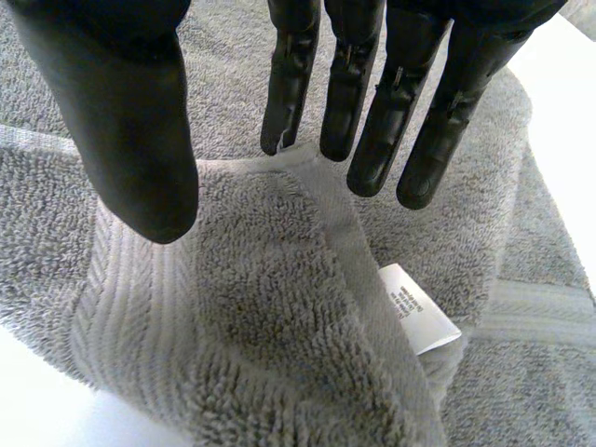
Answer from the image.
(1) Which lies at the greater depth: the point at column 594, row 309 or the point at column 490, row 379?
Solution: point at column 594, row 309
(2) What distance separates the point at column 524, row 379 from the camera? Answer in inches. Digits only.
Solution: 6.6
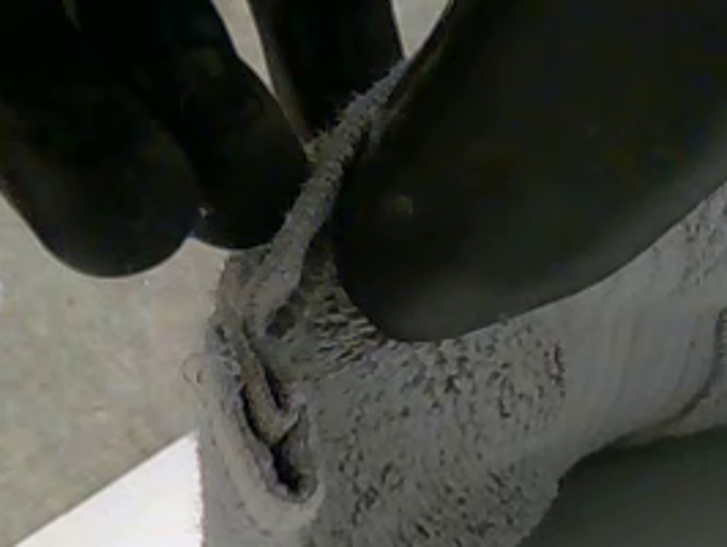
(3) What distance separates the point at column 179, row 343 from the camera? Answer in inches. Digits only.
Solution: 23.8
